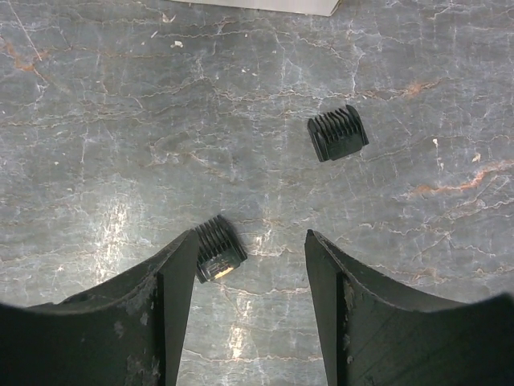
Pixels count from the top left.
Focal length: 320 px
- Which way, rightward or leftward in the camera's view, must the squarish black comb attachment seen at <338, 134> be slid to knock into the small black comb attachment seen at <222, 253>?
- Leftward
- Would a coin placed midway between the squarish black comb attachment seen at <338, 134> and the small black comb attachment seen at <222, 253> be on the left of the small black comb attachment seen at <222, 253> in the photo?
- No
